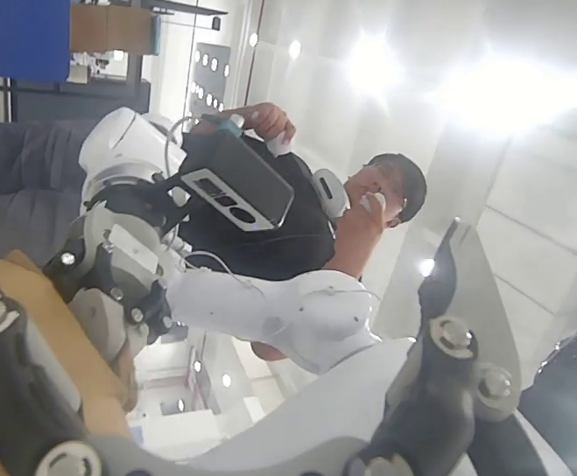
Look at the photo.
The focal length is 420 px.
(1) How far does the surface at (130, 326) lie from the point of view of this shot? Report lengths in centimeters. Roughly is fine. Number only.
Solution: 24
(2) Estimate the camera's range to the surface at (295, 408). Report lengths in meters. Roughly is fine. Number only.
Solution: 0.44
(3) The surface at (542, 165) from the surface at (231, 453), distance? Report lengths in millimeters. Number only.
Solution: 4642
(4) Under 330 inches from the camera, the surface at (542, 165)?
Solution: yes
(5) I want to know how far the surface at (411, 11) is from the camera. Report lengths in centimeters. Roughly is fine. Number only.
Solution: 525
